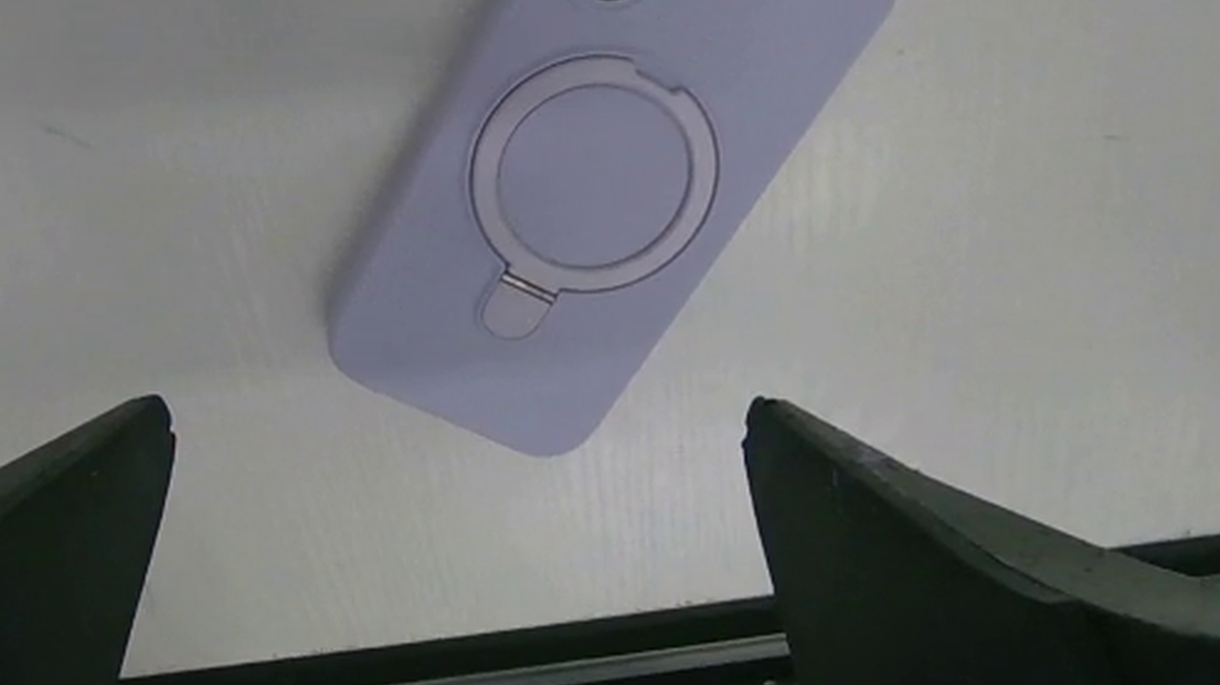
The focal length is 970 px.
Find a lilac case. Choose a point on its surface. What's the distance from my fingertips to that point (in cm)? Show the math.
Where the fingertips would meet: at (456, 420), depth: about 14.9 cm
Lilac case: at (600, 144), depth: about 22.5 cm
Ahead = object depth - fingertip depth = 22.5 - 14.9 = 7.6 cm
Right of the fingertips: about 3.3 cm
Down from the fingertips: about -5.5 cm
Total distance = sqrt(ahead^2 + right^2 + down^2) = sqrt(7.6^2 + 3.3^2 + (-5.5)^2) = 9.9 cm
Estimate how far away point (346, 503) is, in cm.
27.2
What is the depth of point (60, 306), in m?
0.242
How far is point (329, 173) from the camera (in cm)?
22.8
